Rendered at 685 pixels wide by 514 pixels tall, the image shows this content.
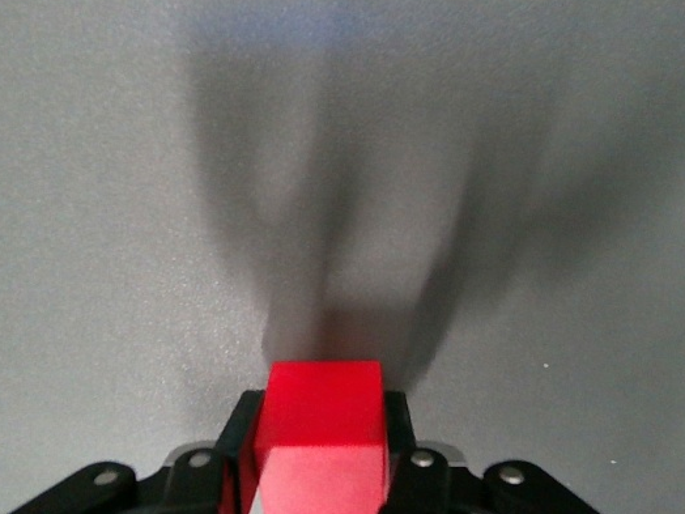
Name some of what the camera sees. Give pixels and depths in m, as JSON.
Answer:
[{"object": "red cube", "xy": [320, 450], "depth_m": 0.131}]

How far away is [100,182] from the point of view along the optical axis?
138 millimetres

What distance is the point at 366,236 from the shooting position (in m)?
0.144

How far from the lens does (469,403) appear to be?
0.172 m

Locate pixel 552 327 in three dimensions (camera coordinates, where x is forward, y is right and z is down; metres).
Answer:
(0.157, 0.066, 0.022)

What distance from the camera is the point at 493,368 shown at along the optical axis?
165 mm

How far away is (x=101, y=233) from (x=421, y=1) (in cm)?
10.6

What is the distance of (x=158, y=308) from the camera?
0.156m

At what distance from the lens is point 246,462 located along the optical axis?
13.3cm

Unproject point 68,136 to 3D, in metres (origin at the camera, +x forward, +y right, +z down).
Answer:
(0.132, -0.072, -0.032)

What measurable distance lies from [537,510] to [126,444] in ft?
0.478

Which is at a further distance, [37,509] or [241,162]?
[241,162]

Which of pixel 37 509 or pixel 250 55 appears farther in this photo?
pixel 250 55

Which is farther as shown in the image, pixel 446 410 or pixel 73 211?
pixel 446 410

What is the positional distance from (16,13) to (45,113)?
2.3cm

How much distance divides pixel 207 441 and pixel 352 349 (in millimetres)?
65

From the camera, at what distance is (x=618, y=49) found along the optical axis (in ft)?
0.393

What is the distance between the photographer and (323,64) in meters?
0.123
